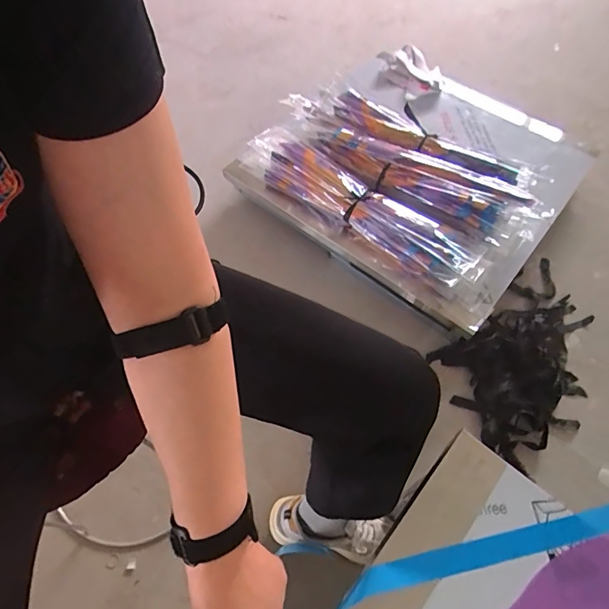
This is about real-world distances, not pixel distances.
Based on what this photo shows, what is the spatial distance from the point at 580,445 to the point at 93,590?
100.9 centimetres

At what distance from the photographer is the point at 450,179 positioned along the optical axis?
1.032 meters

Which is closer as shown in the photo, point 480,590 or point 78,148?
point 78,148

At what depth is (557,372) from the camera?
3.065 feet

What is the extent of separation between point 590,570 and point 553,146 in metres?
1.224

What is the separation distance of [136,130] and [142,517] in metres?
0.798

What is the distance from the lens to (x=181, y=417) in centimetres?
32.6

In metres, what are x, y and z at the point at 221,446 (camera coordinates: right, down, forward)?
(-0.065, 0.112, 0.334)

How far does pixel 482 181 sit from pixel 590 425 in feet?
2.016

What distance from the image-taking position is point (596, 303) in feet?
3.707

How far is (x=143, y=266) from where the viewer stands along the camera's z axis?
0.285m

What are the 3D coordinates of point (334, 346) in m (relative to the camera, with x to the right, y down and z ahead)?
(0.034, 0.046, 0.473)

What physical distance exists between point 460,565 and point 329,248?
0.787 metres

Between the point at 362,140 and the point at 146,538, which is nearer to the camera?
the point at 146,538

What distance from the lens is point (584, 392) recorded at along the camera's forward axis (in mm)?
977

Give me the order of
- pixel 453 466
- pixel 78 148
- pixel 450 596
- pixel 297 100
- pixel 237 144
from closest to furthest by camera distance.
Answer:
pixel 78 148 < pixel 450 596 < pixel 453 466 < pixel 297 100 < pixel 237 144

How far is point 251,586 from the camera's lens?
35.5cm

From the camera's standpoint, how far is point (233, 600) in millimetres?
344

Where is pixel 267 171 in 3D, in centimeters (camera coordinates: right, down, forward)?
(-9.6, -34.4, 110.6)

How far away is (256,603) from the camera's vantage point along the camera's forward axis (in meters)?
0.351

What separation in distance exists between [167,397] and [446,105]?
1.406m

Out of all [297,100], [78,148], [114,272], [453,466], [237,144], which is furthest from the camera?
[237,144]

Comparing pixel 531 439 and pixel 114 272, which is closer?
pixel 114 272
